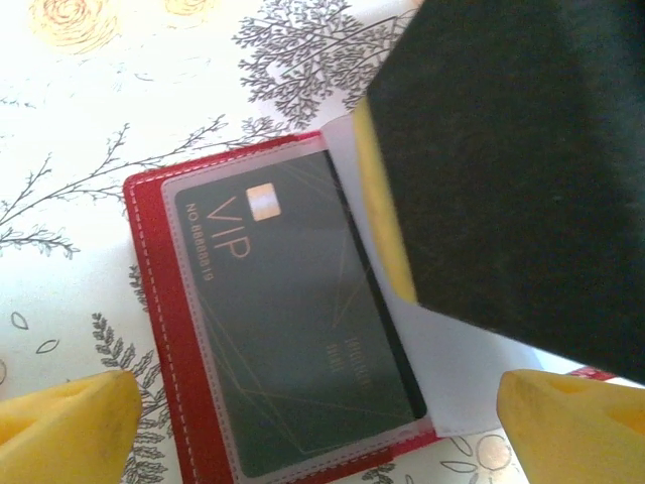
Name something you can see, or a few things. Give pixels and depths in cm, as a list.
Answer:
- black credit card (293, 334): 11.5 cm

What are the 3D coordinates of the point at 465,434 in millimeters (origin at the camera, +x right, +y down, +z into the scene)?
(42, 57, 116)

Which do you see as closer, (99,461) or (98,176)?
(99,461)

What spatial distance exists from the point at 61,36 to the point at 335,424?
0.16m

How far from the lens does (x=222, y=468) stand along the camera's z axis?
0.358ft

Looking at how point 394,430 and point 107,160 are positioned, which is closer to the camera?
point 394,430

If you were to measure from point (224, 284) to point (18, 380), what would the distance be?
6.9 centimetres

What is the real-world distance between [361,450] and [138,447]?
0.215ft

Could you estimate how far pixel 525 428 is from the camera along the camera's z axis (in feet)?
0.29

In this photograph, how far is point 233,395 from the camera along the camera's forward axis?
0.11m

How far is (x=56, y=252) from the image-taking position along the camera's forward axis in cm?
12.6

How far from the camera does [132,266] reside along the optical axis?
0.13 meters

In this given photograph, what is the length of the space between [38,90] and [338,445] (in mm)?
155

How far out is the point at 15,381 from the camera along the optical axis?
0.12 meters

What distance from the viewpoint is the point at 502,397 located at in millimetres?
97

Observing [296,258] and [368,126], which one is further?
[296,258]

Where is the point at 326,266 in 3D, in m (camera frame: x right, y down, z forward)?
(0.000, 0.007, 0.119)

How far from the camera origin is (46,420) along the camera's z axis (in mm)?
62
